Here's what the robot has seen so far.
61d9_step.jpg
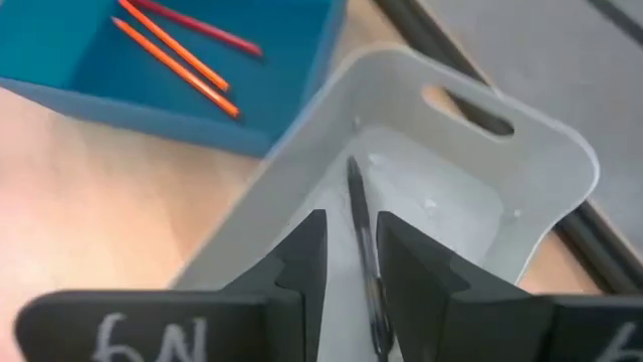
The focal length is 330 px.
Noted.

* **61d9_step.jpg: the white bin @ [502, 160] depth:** 21 centimetres
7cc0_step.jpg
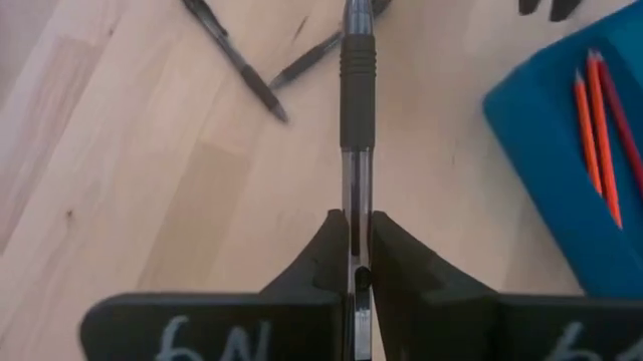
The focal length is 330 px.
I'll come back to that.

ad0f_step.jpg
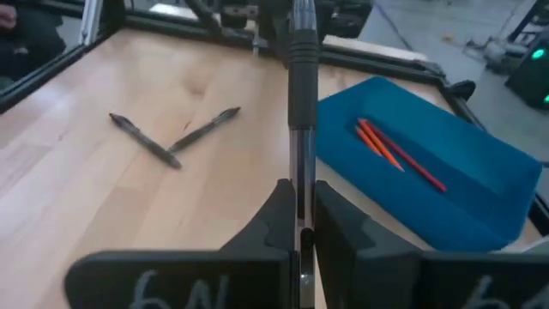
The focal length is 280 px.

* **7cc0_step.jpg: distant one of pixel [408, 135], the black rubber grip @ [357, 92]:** Pixel [408, 135]
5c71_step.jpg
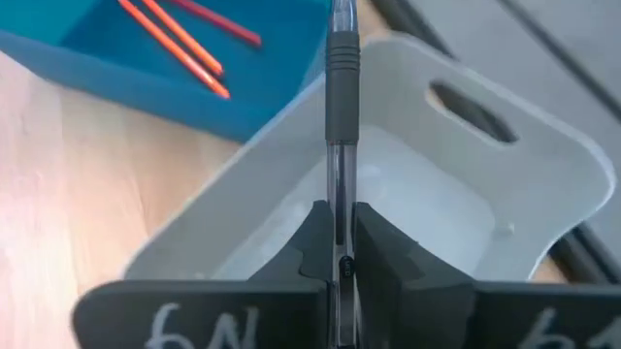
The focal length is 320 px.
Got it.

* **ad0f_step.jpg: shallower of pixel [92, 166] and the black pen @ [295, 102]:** The black pen @ [295, 102]
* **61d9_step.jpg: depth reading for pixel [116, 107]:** 23 centimetres
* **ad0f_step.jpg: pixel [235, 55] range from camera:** 59 centimetres
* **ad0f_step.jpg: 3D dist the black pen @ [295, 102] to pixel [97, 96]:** 43 centimetres
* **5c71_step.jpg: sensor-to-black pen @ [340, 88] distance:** 9 centimetres
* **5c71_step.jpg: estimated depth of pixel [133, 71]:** 19 centimetres
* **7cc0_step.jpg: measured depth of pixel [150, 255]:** 24 centimetres
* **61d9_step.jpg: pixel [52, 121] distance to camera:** 29 centimetres
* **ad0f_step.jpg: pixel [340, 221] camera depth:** 7 centimetres
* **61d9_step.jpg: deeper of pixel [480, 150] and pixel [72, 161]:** Pixel [72, 161]
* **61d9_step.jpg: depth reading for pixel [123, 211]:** 25 centimetres
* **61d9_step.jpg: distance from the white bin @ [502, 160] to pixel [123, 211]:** 28 centimetres
